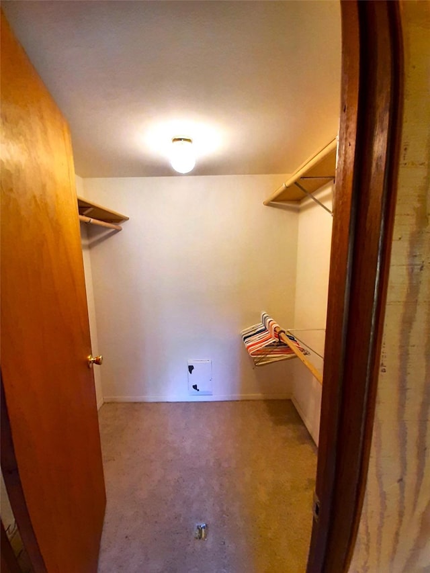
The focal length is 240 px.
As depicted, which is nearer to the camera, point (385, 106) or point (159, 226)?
point (385, 106)

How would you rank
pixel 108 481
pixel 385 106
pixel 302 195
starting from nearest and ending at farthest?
pixel 385 106 → pixel 108 481 → pixel 302 195

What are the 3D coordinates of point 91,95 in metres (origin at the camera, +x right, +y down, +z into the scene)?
(-0.57, -0.87, 1.08)

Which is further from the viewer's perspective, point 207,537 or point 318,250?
point 318,250

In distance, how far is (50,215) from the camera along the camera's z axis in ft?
2.78

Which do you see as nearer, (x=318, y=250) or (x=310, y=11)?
(x=310, y=11)

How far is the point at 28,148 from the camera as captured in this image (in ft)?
2.35

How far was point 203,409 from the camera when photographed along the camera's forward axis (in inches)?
94.3

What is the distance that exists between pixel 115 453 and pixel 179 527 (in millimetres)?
786

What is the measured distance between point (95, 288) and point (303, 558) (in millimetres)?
2426

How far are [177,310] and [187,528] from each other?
1576 mm

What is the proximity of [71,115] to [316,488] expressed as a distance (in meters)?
1.82

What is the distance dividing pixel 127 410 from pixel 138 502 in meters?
0.98

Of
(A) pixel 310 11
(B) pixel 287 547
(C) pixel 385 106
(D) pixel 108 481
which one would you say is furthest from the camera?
(D) pixel 108 481

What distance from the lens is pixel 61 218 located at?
934 mm

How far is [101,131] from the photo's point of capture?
1381 mm

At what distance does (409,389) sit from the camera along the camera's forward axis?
46cm

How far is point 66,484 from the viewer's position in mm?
882

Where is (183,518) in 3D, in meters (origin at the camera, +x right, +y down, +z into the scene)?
(-0.19, 1.38, 1.41)

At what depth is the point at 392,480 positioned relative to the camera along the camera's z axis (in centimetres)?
50

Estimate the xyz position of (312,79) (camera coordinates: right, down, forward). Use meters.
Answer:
(0.42, -0.88, 1.00)

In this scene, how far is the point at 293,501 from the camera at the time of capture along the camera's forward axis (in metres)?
1.50

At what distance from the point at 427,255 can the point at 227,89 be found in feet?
3.58
